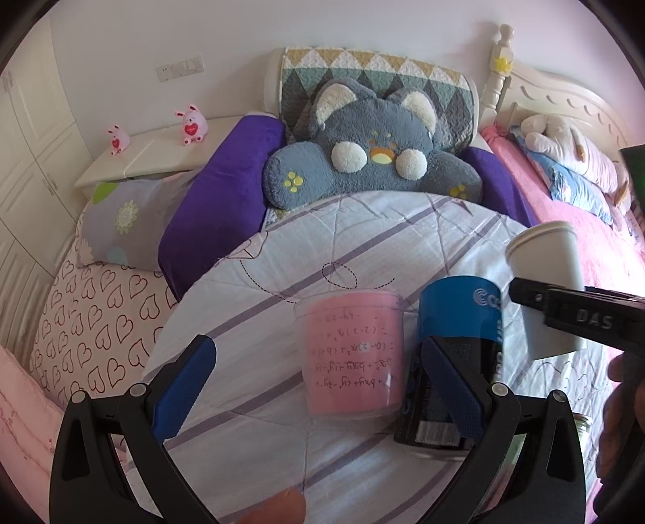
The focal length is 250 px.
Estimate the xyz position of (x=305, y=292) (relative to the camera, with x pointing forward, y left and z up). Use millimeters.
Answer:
(194, 9, -21)

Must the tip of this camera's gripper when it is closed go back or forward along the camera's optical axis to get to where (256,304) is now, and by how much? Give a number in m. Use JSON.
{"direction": "forward", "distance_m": 0.058}

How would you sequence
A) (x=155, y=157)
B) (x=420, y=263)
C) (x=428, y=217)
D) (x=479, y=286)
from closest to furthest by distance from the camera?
1. (x=479, y=286)
2. (x=420, y=263)
3. (x=428, y=217)
4. (x=155, y=157)

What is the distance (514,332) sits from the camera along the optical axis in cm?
17.1

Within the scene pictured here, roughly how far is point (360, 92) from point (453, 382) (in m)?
0.717

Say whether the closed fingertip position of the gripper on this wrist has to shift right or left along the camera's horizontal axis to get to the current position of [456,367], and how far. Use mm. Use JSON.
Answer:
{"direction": "right", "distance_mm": 54}

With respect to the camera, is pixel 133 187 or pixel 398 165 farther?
pixel 133 187

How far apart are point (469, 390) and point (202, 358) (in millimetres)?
106

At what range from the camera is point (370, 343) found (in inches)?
4.72

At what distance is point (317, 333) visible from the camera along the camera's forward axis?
128 mm

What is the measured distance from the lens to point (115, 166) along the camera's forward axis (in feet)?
2.621

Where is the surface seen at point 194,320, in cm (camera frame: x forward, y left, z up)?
(18.1, 9.9, -4.4)

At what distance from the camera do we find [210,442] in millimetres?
127

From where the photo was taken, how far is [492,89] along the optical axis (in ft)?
1.969

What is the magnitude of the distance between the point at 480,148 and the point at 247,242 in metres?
0.823

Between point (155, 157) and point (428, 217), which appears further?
point (155, 157)

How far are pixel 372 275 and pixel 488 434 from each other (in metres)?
0.162

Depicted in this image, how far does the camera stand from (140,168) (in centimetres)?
76.0

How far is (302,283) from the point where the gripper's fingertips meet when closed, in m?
0.072

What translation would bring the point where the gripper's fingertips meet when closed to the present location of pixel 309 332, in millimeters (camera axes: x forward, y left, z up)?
(1, 4, -2)

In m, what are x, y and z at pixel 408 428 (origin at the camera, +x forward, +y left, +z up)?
(0.109, -0.051, -0.091)

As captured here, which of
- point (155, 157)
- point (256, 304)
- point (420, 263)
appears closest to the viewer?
point (256, 304)

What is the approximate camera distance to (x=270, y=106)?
2.239 feet

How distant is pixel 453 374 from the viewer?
0.078m

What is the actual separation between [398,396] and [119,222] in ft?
3.044

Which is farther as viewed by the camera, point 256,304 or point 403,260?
point 403,260

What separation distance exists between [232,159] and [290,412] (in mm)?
573
